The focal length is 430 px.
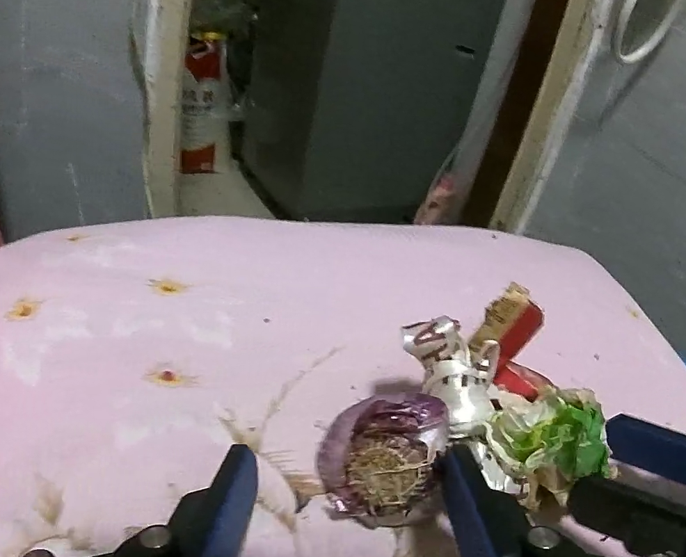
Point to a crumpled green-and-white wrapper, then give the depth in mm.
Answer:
(552, 440), 109 mm

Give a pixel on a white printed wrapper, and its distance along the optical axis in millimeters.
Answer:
(448, 377), 122 millimeters

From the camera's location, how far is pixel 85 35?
371 millimetres

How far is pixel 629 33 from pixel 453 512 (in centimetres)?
94.5

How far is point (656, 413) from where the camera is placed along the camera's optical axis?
162 mm

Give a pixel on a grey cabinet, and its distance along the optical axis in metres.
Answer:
(371, 71), 0.924 metres

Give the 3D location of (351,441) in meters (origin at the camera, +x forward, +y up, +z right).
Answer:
(0.115, -0.046, 0.002)

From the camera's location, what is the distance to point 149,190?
537 millimetres

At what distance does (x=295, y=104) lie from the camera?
1011 millimetres

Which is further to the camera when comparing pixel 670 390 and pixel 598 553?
pixel 670 390

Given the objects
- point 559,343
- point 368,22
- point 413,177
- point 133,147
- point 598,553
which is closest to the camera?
point 598,553

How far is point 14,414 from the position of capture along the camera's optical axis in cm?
10.9

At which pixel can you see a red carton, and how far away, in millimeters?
[517,329], 142 millimeters

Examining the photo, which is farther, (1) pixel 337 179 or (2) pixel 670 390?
(1) pixel 337 179

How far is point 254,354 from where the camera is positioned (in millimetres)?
159

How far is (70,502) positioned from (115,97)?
49.3 centimetres

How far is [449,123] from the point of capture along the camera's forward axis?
111.1 centimetres

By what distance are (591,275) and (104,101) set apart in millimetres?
538

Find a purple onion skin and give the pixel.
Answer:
(385, 454)

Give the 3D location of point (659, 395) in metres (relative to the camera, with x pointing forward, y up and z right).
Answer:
(0.173, -0.054, 0.167)

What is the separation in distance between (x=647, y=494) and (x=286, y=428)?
0.390 feet

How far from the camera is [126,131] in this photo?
18.61 inches

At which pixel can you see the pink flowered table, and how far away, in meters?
(79,364), 0.132 meters
